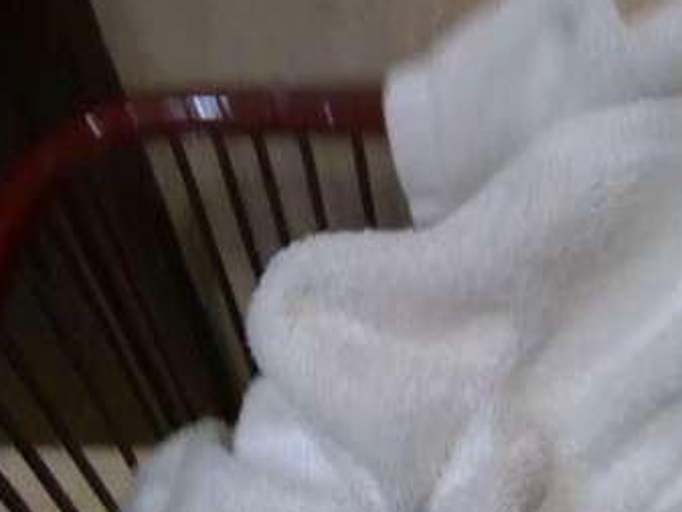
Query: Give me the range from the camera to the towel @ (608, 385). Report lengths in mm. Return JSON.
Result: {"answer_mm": 195}
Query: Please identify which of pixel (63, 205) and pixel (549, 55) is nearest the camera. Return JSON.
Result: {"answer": "pixel (549, 55)"}
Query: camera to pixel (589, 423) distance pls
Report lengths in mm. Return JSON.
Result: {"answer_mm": 195}
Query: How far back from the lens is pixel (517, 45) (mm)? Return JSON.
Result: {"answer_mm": 207}
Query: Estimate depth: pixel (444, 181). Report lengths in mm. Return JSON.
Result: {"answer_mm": 223}
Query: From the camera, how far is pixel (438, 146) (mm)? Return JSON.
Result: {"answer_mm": 221}
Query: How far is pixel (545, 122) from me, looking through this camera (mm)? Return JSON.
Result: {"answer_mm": 207}
